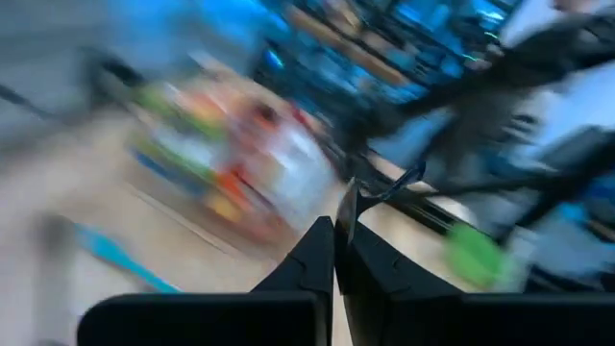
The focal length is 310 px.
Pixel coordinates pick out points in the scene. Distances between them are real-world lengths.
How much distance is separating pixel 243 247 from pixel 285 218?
7.4cm

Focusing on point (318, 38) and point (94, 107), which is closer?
point (94, 107)

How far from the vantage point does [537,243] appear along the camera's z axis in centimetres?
64.3

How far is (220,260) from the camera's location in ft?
1.210

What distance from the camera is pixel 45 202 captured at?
0.322 metres

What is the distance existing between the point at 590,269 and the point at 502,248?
0.725 ft

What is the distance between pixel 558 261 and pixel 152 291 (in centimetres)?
78.7

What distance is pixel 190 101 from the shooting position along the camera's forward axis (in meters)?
0.367

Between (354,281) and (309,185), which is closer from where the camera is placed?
(354,281)

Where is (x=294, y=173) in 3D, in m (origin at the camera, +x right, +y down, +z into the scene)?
(-0.018, -0.003, 0.373)

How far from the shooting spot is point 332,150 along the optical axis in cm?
63.9

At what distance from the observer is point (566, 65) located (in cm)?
37.1

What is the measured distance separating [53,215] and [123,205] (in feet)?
0.212

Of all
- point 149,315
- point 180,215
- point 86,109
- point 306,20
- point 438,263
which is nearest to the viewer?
point 149,315

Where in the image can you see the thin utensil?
[346, 204]

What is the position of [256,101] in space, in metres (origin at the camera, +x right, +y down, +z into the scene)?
(-0.072, -0.101, 0.421)

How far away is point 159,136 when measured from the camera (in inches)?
14.13

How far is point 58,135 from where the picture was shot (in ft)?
1.283
